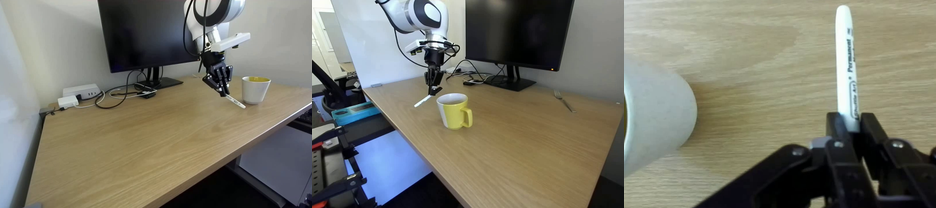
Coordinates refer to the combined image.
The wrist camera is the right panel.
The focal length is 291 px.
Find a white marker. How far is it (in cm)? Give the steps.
Pixel: (847, 60)
Endpoints: (836, 69), (856, 68)
Apparent span = √((856 - 836)² + (69 - 68)²) = 20 px
Actual span ≈ 1.2 cm
Depth = focal length × actual span / apparent span = 291 × 1.2 / 20 = 17.5 cm
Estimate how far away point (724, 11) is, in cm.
25.3
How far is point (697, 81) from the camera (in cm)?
25.8
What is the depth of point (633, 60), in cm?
18.6
